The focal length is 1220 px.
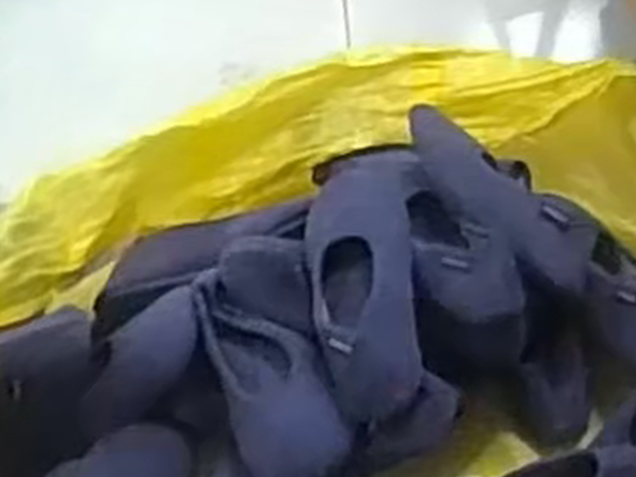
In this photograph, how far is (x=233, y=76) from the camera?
5.315 feet

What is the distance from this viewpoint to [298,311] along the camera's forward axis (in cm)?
112.8

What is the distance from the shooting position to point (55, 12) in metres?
1.83

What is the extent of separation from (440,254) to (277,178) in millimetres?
239

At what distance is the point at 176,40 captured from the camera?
1771 millimetres

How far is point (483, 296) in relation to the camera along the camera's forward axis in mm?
1071

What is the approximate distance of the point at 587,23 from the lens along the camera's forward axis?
1885mm

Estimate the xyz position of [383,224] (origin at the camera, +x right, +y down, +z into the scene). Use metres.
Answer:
(0.061, -0.014, 1.136)

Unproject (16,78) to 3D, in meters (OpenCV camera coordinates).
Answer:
(-0.420, -0.228, 1.781)

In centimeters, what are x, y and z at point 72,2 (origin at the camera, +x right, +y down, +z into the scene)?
(-35.8, -35.0, 184.3)

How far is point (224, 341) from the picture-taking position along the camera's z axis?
3.773 ft

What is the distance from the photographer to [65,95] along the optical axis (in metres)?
1.77

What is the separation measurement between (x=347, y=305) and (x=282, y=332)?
0.208 feet

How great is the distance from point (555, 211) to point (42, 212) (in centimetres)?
46.8

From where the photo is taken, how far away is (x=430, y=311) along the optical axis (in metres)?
1.06
